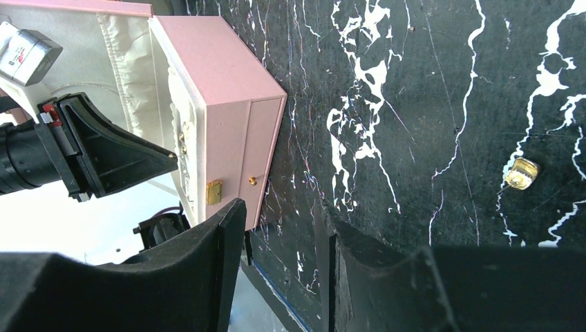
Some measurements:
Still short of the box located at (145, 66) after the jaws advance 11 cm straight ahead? Yes
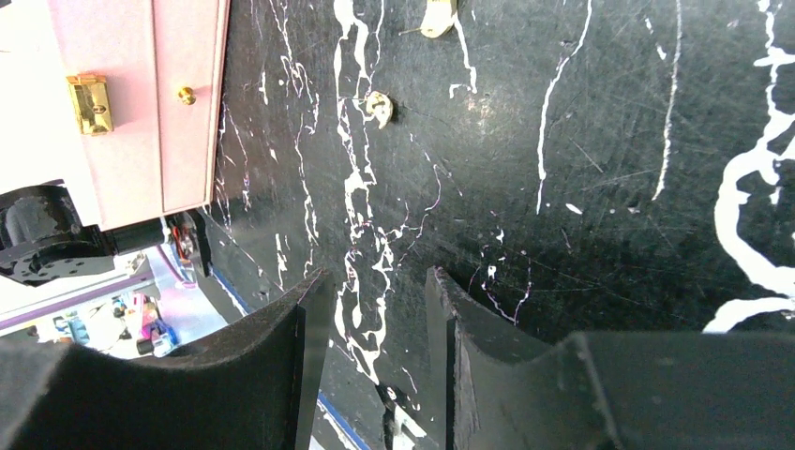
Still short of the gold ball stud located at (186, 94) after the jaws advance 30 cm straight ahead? No
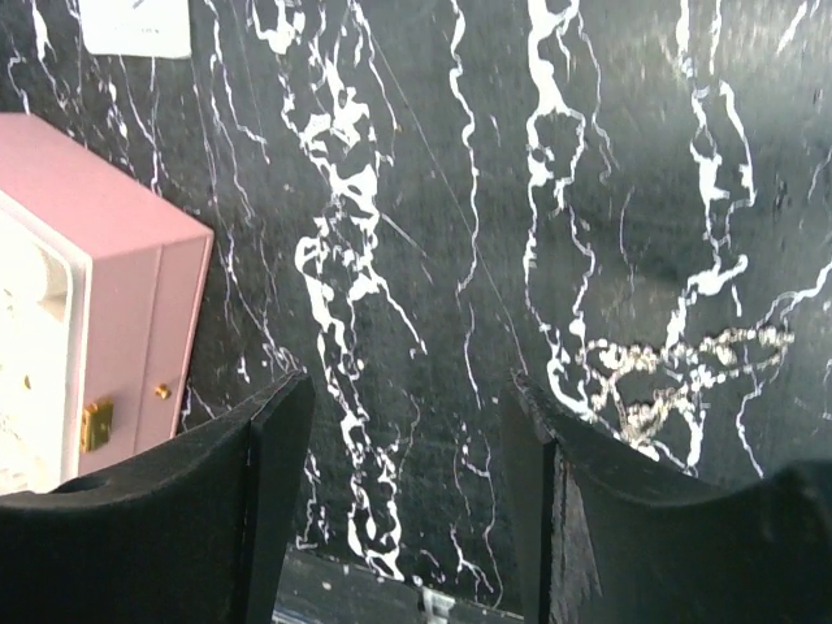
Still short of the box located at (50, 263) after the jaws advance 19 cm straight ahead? No
